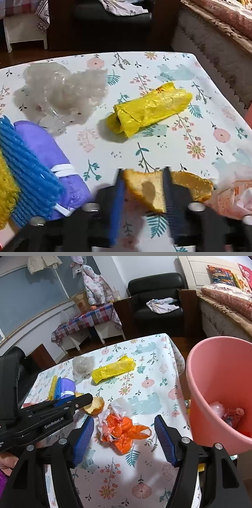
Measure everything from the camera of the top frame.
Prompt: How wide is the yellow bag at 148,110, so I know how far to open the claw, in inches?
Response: 1.2 inches

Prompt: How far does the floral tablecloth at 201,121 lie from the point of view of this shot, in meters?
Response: 0.201 meters

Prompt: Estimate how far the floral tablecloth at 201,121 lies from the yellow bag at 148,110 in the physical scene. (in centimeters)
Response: 7.2 centimeters

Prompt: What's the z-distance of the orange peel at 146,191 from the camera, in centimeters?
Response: 11.4 centimeters

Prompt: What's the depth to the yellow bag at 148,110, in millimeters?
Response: 164 millimeters

